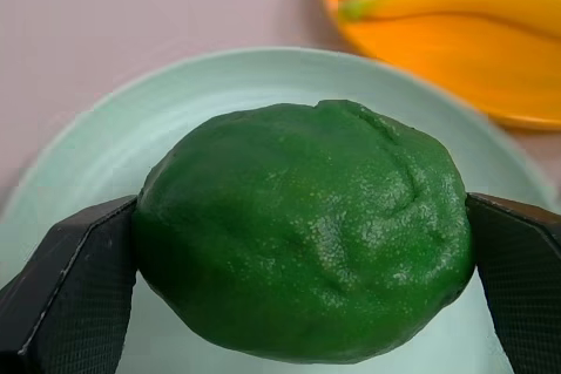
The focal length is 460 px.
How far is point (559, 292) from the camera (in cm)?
6.9
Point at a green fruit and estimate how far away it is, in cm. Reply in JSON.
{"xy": [303, 235], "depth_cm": 7.5}
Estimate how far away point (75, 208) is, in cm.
16.9
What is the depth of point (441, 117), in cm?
19.3
